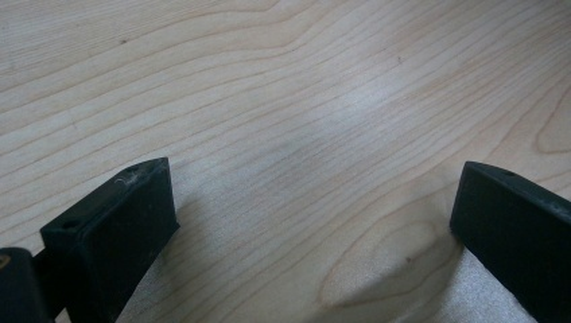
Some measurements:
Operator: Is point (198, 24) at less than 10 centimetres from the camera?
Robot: No
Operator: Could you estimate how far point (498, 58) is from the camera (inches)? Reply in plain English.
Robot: The distance from the camera to point (498, 58) is 5.0 inches.
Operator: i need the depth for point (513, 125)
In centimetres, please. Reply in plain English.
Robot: The camera sees point (513, 125) at a depth of 11.3 centimetres.
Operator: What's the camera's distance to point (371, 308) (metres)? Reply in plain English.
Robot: From the viewpoint of this photo, point (371, 308) is 0.086 metres away.
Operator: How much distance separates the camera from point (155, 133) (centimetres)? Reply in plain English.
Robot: From the lens, point (155, 133) is about 11.1 centimetres away.
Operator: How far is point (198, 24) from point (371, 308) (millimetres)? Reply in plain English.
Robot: distance from point (198, 24) to point (371, 308) is roughly 135 millimetres
